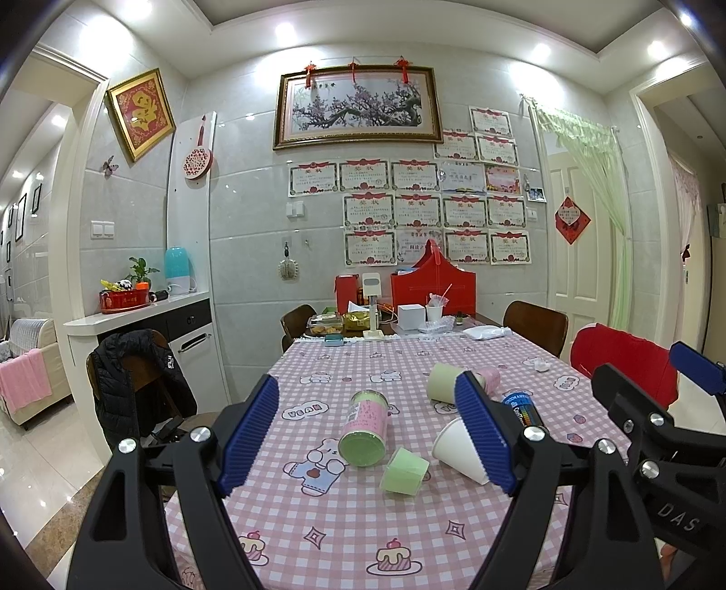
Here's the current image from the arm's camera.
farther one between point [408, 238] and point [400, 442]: point [408, 238]
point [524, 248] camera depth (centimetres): 146
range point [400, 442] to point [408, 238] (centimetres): 121
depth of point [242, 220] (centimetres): 146
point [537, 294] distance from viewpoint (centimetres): 151
